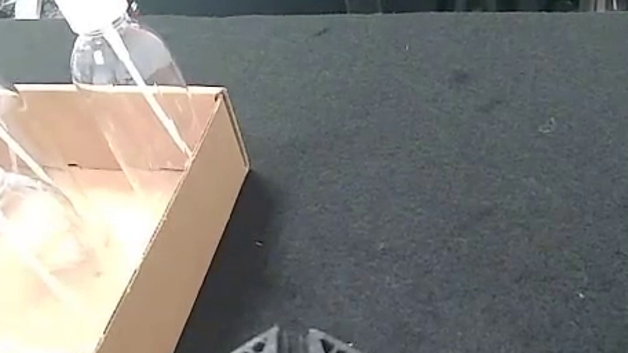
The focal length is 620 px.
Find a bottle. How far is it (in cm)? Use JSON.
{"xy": [128, 77], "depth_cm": 25.2}
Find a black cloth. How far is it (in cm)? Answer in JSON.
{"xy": [530, 208], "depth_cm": 28.1}
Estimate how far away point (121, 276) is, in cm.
29.4
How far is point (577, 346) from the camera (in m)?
0.235
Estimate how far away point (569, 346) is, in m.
0.235
